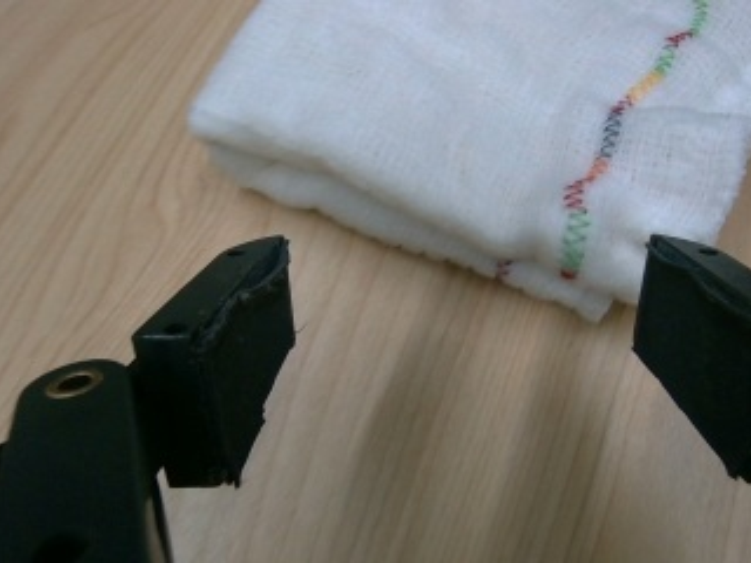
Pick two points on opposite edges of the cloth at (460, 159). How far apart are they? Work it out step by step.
Actual span: about 13.4 cm
Opposite edges: (214, 159), (745, 159)
Span in pixels = 745 - 214 = 531 px
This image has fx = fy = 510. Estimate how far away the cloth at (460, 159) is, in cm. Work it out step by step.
Distance = focal length * actual span / span in pixels = 510 * 13.4 / 531 = 12.9 cm
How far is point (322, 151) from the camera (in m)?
0.12
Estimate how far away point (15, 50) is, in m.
0.19
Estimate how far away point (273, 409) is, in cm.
12.8
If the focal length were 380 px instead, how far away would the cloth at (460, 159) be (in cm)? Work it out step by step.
Distance = focal length * actual span / span in pixels = 380 * 13.4 / 531 = 9.6 cm
